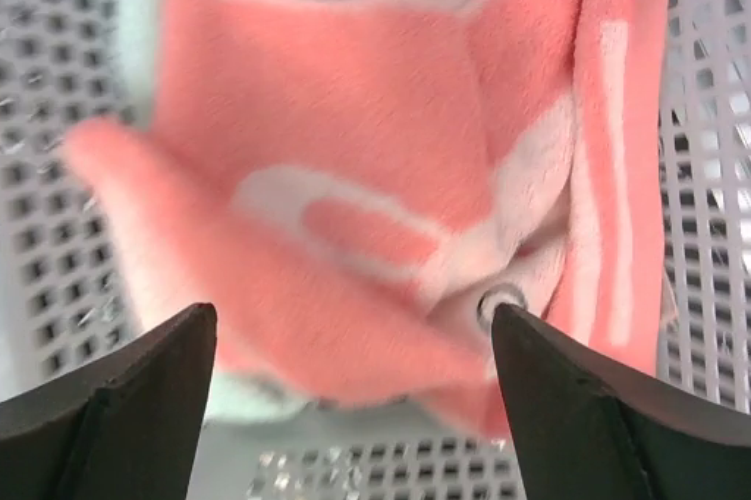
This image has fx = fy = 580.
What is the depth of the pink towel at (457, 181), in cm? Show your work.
Actual span ≈ 20.5 cm
Edge pixels: (117, 251), (656, 141)
Apparent span = √((656 − 117)² + (251 − 141)²) = 550 px
Distance from the camera = focal length × actual span / apparent span = 580 × 20.5 / 550 = 21.6 cm
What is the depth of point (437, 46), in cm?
20.8
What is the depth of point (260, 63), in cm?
21.0
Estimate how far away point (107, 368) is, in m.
0.100
